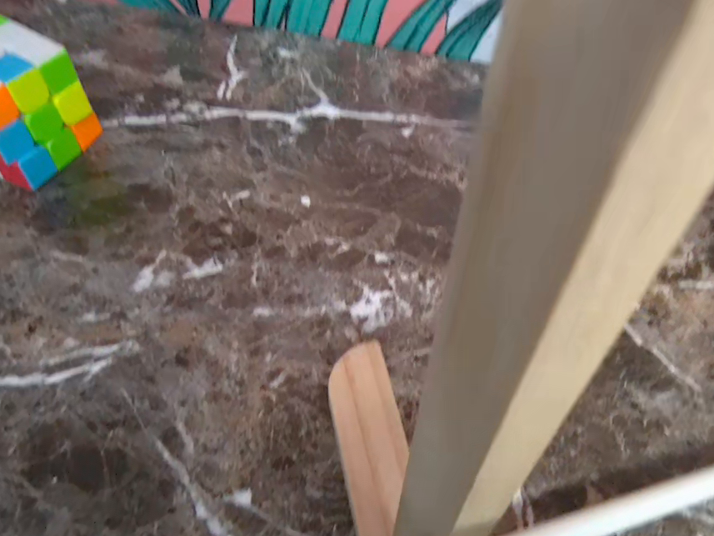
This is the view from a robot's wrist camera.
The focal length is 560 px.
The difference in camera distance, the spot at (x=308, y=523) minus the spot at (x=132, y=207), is -113 mm.
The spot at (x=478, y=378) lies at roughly 80 mm from the camera.
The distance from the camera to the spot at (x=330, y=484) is 255 mm.
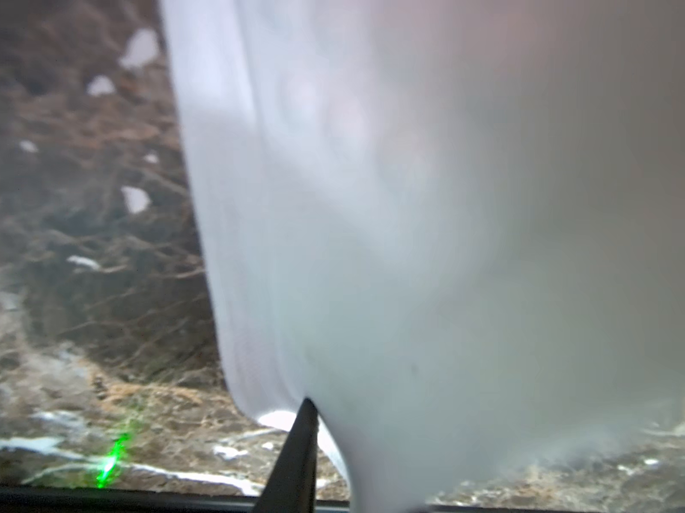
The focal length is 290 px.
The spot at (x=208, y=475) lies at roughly 124 mm from the camera.
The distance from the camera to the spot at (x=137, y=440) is 111 mm.
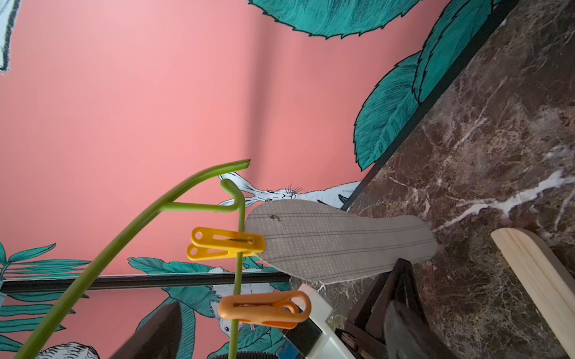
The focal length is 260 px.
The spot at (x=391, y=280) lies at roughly 271 mm from the camera.
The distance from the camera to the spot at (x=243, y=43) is 297 mm.
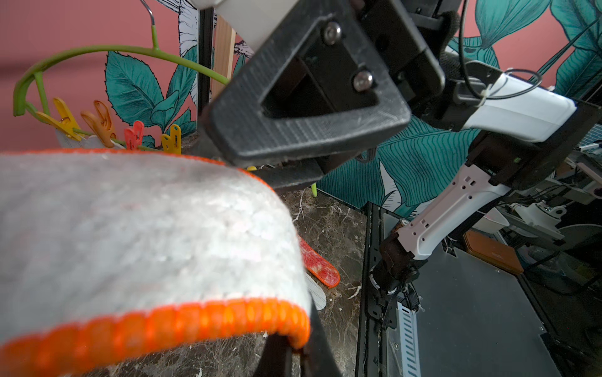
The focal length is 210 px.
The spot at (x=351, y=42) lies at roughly 82 mm from the camera.
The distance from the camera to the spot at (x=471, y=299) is 601 mm.
